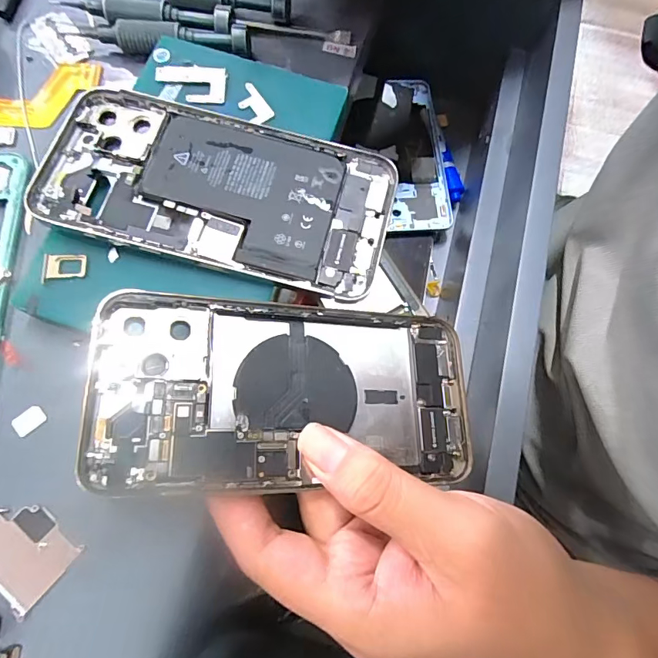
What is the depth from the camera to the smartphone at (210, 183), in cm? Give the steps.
Edge pixels: (48, 147), (386, 236)
Actual span parallel to the image plane ≈ 16.5 cm
Apparent span = √((386 − 48)² + (236 − 147)²) = 350 px
Focal length ≈ 440 px
Distance from the camera = focal length × actual span ÷ apparent span = 440 × 16.5 ÷ 350 = 20.7 cm
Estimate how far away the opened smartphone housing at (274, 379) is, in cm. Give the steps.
Edge pixels: (84, 391), (465, 391)
Actual span parallel to the image plane ≈ 16.3 cm
Apparent span = 465 − 84 = 381 px
Distance from the camera = focal length × actual span ÷ apparent span = 440 × 16.3 ÷ 381 = 18.8 cm
